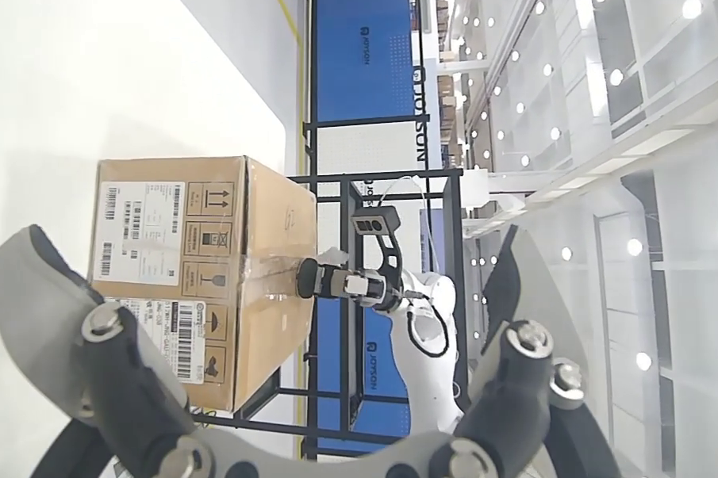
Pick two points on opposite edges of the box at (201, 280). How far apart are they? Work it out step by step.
True span ≈ 22.7 cm
Endpoints: (194, 406), (208, 158)
Span in pixels = √((208 − 194)² + (406 − 158)²) = 248 px
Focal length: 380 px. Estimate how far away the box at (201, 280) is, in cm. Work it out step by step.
Distance from the camera = focal length × true span ÷ span in pixels = 380 × 22.7 ÷ 248 = 34.8 cm
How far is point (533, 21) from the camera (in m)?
4.81
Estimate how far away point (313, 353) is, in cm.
337.8
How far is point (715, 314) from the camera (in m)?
3.58
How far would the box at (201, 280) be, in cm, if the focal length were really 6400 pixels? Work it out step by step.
Distance from the camera = focal length × true span ÷ span in pixels = 6400 × 22.7 ÷ 248 = 585.8 cm
